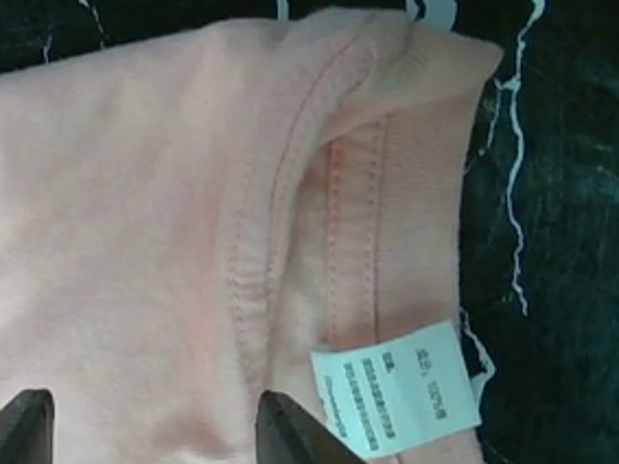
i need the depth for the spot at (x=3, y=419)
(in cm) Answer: Looking through the camera, the spot at (x=3, y=419) is about 12.2 cm away.
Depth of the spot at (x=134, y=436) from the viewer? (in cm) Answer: The distance from the camera to the spot at (x=134, y=436) is 19.9 cm.
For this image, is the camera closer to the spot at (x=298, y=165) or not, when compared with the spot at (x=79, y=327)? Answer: Yes.
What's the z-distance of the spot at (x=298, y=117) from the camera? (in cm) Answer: The camera's distance to the spot at (x=298, y=117) comes out to 16.7 cm.
